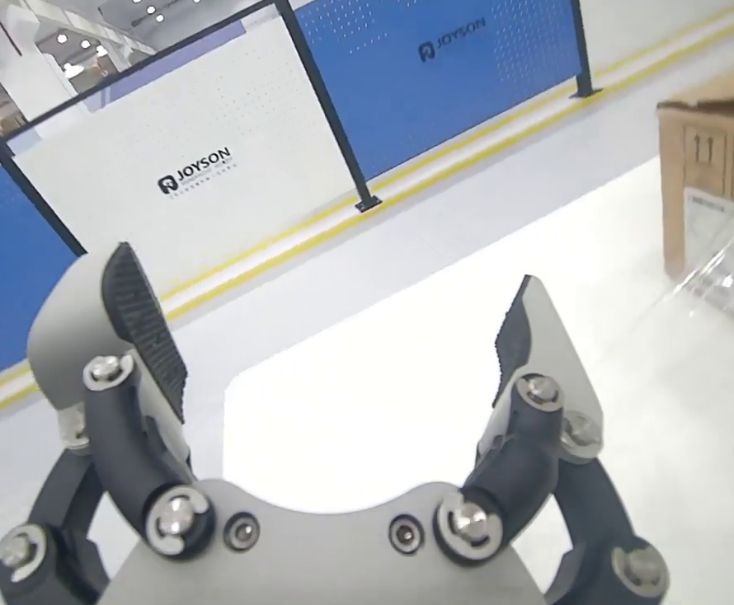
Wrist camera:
Question: please estimate depth for the spot at pixel x=329, y=360
Give it in cm. Round it.
Answer: 46 cm

Question: Give the 3D distance separating the spot at pixel x=341, y=153 and the spot at pixel x=329, y=360. Give it in cm. Round it.
Answer: 174 cm

Question: what depth is the spot at pixel x=622, y=60 at
Give it in cm. Round it.
Answer: 222 cm

